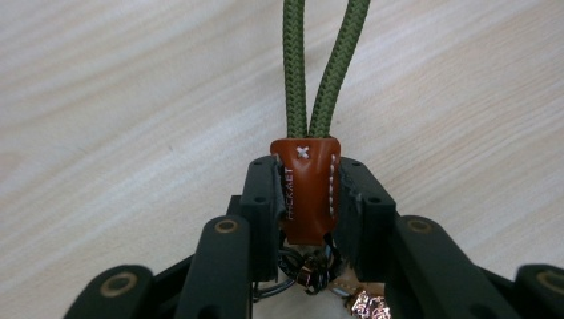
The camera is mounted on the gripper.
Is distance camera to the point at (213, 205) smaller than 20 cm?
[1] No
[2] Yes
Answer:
[2]
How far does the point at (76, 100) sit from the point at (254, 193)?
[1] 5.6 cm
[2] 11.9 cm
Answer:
[2]
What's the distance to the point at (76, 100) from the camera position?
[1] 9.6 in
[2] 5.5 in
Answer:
[2]
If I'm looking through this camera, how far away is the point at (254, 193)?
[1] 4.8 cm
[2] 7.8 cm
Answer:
[2]
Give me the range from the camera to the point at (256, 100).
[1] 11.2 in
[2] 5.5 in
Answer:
[2]
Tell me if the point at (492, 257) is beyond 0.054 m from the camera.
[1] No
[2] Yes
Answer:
[2]
